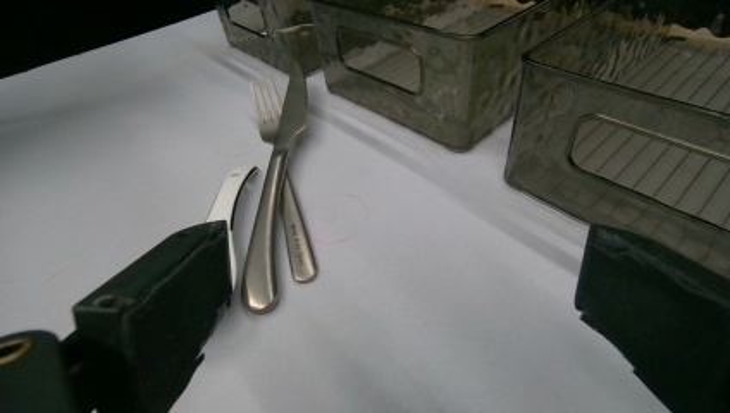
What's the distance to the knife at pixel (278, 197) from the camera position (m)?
0.226 metres

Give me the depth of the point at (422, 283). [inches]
7.1 inches

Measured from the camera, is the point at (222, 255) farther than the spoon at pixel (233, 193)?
no

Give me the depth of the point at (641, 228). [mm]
171 millimetres

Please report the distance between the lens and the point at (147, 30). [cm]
54.8 centimetres

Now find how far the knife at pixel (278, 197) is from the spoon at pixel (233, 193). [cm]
2.7 centimetres

